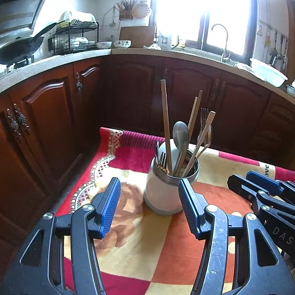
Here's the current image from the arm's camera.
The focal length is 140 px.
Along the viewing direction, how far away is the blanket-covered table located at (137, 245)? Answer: That's 22.8 centimetres.
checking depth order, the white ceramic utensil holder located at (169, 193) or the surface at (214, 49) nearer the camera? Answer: Closer: the white ceramic utensil holder located at (169, 193)
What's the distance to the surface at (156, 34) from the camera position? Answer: It's 109.9 centimetres away.
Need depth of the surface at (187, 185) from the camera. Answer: Somewhere near 10.5 centimetres.
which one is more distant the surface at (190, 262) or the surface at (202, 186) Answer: The surface at (202, 186) is deeper.
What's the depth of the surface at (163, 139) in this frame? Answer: The surface at (163, 139) sits about 40.3 centimetres away.
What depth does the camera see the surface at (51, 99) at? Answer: The depth is 53.1 centimetres.
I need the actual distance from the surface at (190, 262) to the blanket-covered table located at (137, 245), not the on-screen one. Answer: ~11.6 centimetres
